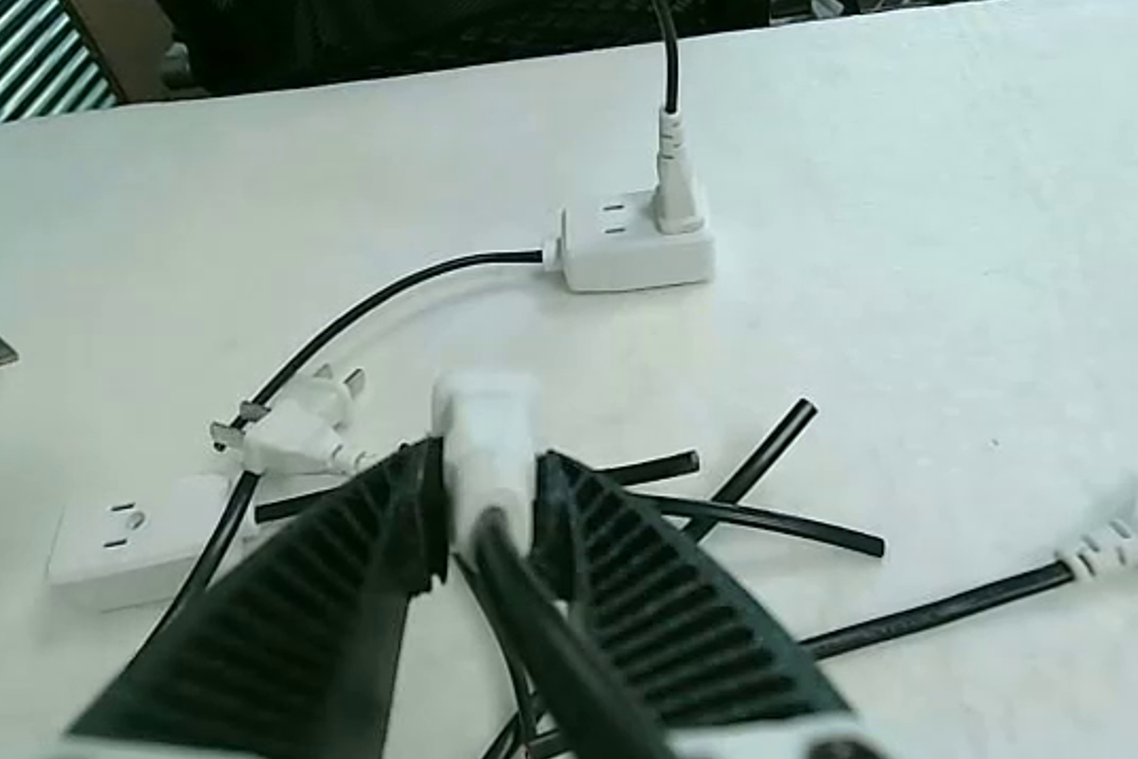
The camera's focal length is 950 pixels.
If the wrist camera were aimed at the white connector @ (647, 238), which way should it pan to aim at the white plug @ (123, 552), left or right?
left

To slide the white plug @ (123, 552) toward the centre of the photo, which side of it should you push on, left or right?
left

